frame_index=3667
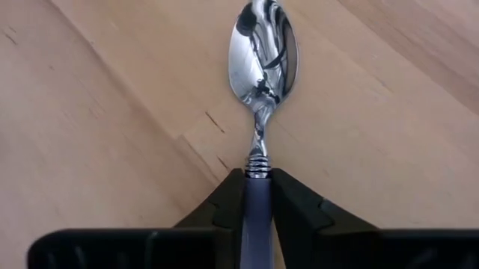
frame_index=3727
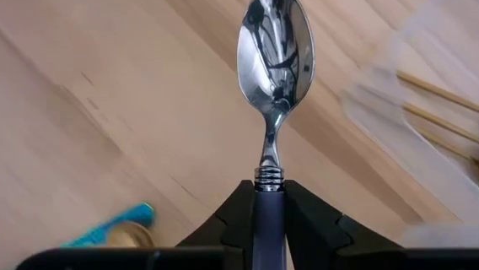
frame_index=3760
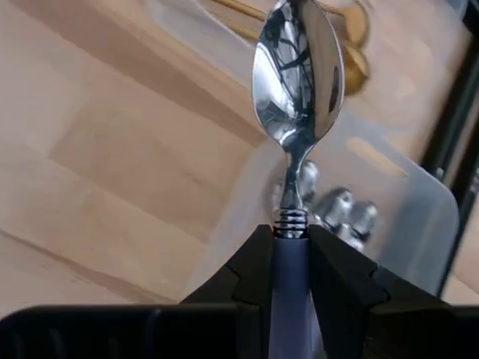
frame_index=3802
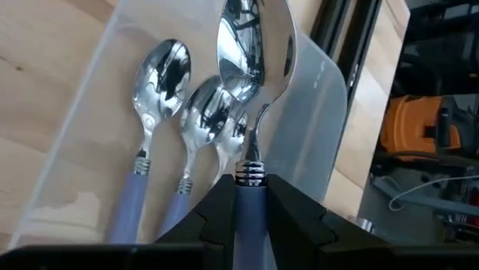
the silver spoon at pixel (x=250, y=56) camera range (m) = 0.104
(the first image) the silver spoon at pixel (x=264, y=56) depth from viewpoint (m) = 0.106
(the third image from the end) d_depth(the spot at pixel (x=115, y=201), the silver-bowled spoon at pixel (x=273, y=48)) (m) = 0.103
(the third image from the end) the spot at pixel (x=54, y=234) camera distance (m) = 0.199
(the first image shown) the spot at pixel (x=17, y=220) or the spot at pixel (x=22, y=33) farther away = spot at pixel (x=22, y=33)
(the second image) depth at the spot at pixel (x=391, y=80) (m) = 0.250
